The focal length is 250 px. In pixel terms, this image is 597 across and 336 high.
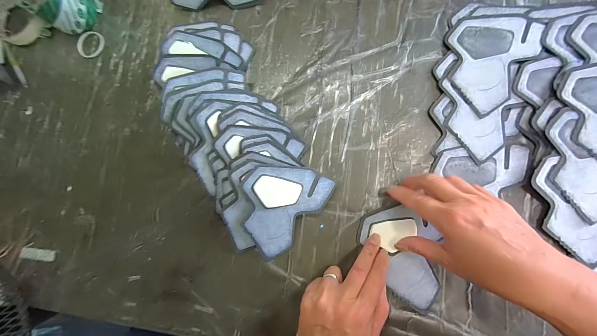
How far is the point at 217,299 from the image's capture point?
0.323m

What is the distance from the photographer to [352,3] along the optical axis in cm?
34.1

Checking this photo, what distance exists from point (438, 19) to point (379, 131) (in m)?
0.160

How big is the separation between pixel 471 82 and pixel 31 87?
0.653 m

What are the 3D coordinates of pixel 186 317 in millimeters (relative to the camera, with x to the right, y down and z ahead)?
(-146, 194, 328)

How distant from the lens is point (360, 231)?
12.29 inches

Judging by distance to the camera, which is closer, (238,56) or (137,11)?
(238,56)

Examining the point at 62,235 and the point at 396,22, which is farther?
the point at 62,235

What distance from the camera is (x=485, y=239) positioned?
205 mm

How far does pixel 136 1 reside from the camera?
39.2cm

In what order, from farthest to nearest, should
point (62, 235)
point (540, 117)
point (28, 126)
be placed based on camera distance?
point (28, 126), point (62, 235), point (540, 117)

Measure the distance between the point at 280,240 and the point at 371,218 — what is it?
11.8cm

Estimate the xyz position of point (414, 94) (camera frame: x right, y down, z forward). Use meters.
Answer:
(0.148, -0.094, 0.320)

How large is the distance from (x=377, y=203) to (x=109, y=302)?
0.376 meters

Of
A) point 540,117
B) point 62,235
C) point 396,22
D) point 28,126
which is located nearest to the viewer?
point 540,117

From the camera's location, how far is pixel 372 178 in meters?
0.318

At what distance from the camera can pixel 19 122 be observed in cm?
40.3

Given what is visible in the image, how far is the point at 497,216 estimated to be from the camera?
0.219 metres

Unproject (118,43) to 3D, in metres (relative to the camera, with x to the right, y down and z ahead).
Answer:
(-0.279, -0.193, 0.390)

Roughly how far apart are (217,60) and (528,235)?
0.383 meters

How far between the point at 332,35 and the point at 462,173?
0.241m

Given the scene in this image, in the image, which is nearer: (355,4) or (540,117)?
(540,117)

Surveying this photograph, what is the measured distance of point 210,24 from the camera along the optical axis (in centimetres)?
36.3
